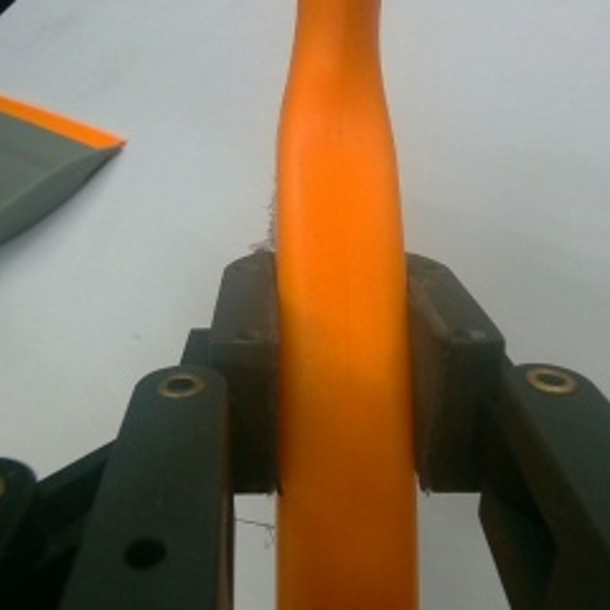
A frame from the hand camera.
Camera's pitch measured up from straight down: 34°
